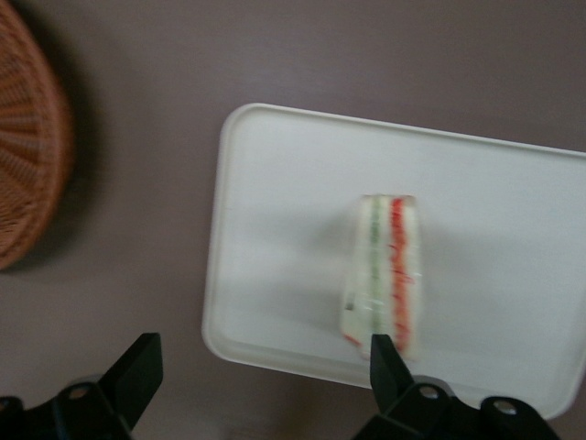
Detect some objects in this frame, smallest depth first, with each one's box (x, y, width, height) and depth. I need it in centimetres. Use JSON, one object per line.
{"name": "white plastic tray", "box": [203, 104, 383, 313], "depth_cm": 32.6}
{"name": "brown wicker basket", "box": [0, 0, 72, 269], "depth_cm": 34.5}

